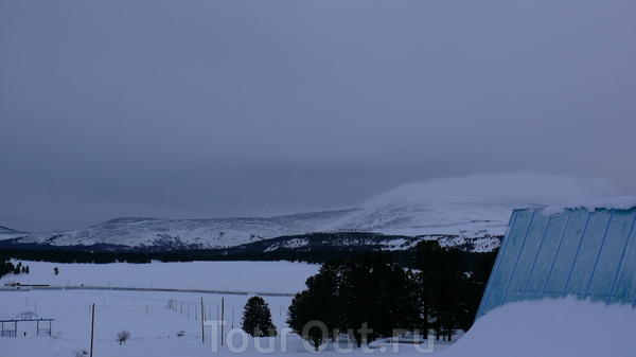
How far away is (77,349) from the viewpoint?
47.6 m

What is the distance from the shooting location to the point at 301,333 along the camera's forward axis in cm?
5206

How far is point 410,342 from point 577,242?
31.5 m

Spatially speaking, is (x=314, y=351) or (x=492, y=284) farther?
(x=314, y=351)

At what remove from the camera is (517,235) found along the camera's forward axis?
2208 centimetres

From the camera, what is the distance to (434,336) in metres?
51.1

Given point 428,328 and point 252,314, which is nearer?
point 428,328

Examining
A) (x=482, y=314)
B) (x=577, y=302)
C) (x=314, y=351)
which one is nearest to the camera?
(x=577, y=302)

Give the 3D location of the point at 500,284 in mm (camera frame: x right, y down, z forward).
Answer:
(7157, 4149, 21328)

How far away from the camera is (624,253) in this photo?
16469mm

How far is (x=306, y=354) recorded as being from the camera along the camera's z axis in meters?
43.9

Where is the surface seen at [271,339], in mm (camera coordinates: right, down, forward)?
(-4723, 16504, 55812)

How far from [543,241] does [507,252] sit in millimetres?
2090

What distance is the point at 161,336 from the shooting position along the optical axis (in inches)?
2581

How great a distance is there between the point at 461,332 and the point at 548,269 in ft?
147

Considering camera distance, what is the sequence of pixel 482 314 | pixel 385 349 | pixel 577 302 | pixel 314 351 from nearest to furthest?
pixel 577 302 → pixel 482 314 → pixel 385 349 → pixel 314 351

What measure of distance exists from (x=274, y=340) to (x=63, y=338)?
22.2 metres

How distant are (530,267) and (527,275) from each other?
37 cm

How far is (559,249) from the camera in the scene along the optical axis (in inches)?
756

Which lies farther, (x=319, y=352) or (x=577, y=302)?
(x=319, y=352)

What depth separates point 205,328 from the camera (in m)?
72.8

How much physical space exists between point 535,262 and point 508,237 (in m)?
2.71

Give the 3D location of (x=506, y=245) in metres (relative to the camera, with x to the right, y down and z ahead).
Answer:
(7.75, 2.75, 22.44)
